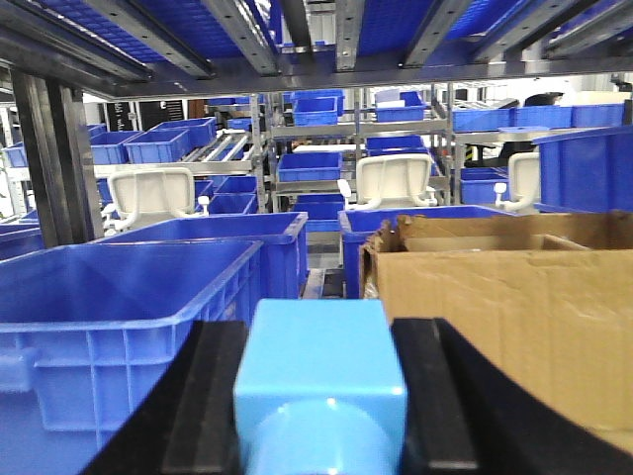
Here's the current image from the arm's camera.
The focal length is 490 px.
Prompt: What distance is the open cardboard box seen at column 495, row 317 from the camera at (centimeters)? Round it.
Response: ~42 centimeters.

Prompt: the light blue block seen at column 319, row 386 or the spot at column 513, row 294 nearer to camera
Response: The light blue block seen at column 319, row 386.

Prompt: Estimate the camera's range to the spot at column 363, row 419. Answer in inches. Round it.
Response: ~3 inches.

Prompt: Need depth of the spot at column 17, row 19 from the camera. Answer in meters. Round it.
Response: ~0.63 meters.

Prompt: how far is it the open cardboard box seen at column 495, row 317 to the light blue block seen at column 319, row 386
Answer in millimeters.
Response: ~375 millimeters.

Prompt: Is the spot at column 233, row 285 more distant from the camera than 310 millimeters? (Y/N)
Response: Y.

